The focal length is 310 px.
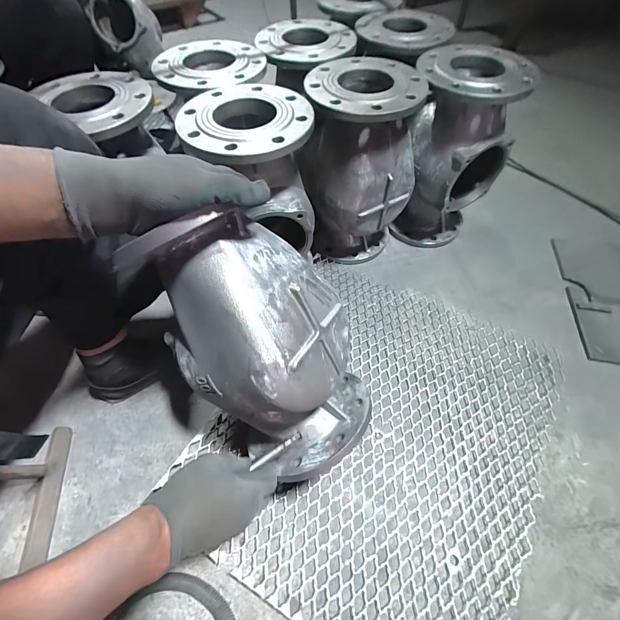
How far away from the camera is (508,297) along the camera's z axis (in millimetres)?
753

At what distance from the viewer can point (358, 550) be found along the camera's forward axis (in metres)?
0.492

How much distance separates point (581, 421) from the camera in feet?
1.933

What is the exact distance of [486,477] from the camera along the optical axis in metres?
0.541

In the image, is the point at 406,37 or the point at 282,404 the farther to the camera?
the point at 406,37

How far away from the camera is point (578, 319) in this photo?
0.706 m

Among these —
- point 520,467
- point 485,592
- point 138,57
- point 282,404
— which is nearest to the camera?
point 282,404

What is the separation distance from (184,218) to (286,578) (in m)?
0.528

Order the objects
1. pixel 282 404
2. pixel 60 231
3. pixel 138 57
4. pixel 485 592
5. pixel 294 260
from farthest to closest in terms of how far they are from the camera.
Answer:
pixel 138 57
pixel 485 592
pixel 294 260
pixel 282 404
pixel 60 231

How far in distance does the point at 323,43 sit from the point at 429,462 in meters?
0.846

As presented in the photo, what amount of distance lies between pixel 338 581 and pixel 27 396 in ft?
2.741

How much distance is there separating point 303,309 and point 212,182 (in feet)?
0.558

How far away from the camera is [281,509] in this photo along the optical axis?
521mm

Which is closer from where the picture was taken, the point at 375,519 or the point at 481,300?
the point at 375,519

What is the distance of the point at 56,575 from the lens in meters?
0.238

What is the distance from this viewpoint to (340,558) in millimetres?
485

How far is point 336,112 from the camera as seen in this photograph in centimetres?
50.2

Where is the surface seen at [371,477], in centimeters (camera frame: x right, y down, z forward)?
(10.8, 29.4, 54.9)

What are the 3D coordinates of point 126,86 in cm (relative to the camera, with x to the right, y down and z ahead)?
(-31.4, -38.3, 53.7)

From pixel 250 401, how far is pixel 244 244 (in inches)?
7.38

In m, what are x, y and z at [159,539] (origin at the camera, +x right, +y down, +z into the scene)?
(-0.136, 0.207, 0.282)

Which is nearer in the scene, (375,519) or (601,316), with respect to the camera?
(375,519)

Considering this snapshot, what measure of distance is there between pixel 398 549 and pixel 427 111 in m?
0.823
